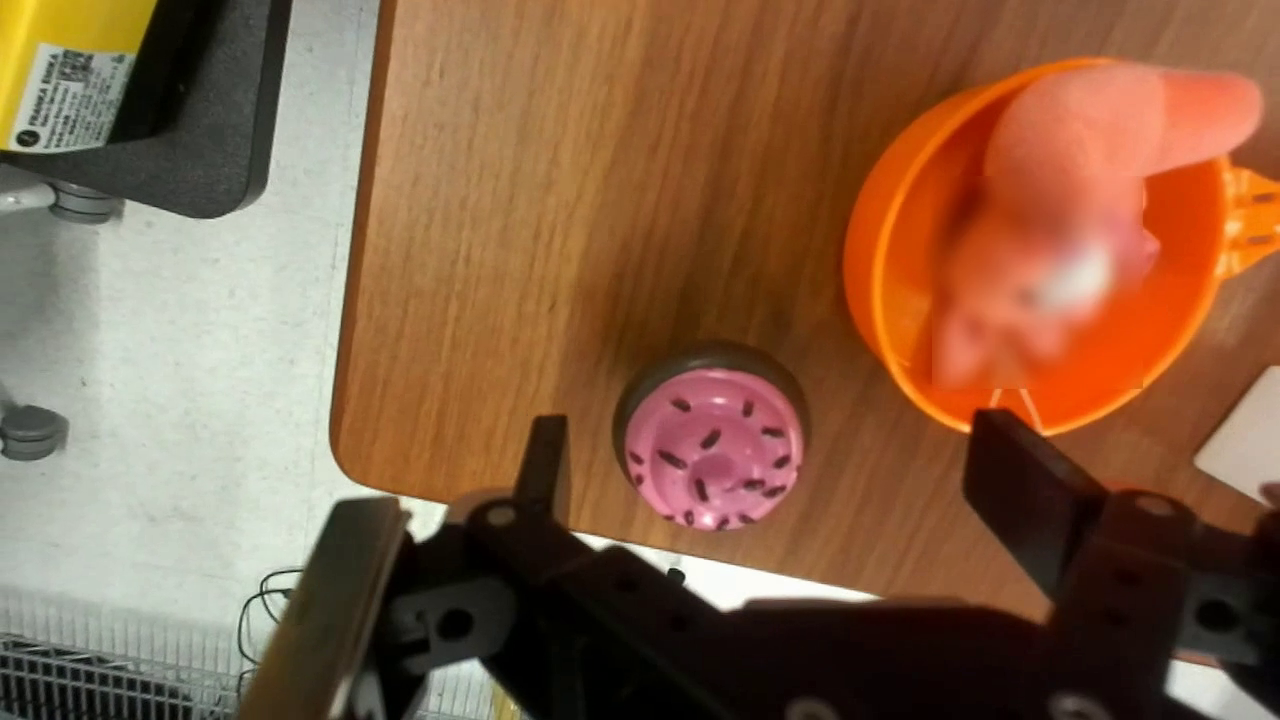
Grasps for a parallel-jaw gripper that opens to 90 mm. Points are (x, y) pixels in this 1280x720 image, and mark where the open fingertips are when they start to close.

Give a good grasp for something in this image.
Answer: [[576, 437], [843, 381]]

